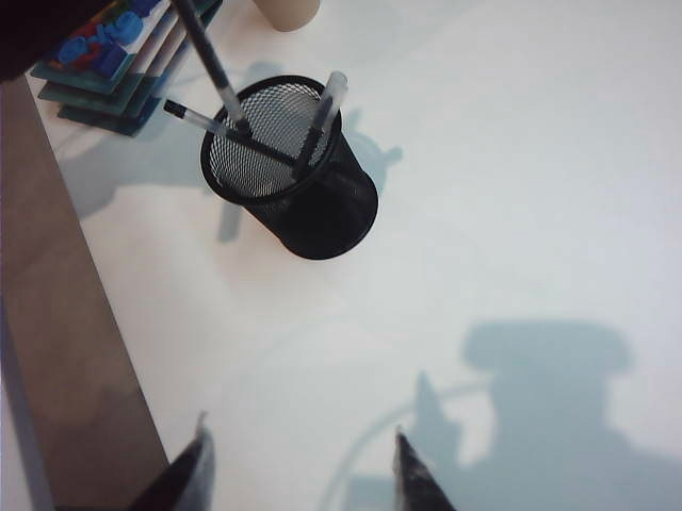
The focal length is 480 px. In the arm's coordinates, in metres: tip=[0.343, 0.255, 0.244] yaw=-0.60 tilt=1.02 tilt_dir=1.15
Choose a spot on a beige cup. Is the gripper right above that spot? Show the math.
Beige cup: at (292, 20)
Going straight down, the gripper lands at: (438, 472)
Error right in the picture ≈ -0.108 m
Error up in the picture ≈ 0.377 m
Picture right, in the arm's axes = (cos(yaw), sin(yaw)) = (cos(-0.60), sin(-0.60)) = (0.825, -0.565)
Picture up, in the arm's axes = (-sin(yaw), cos(yaw)) = (0.565, 0.825)
Move = error right × picture right + error up × picture up = -0.108 × (0.825, -0.565) + 0.377 × (0.565, 0.825) = (0.124, 0.372) m
New position = tip + move = (0.343, 0.255) + (0.124, 0.372) = (0.467, 0.627) m
Distance to move = √(0.124² + 0.372²) = 0.392 m
Lined up (within 0.02 m)? 0.392 ≥ 0.02, so no
